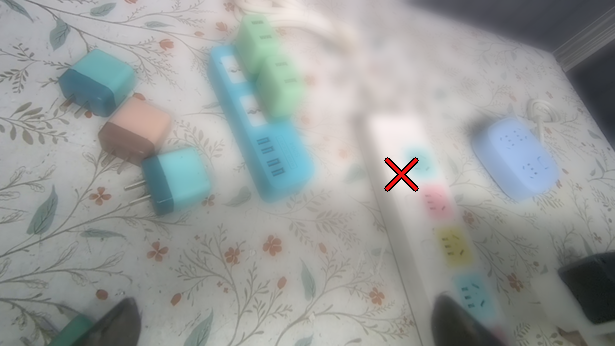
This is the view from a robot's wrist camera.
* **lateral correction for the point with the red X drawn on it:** right
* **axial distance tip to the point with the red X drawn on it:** 19.9 centimeters
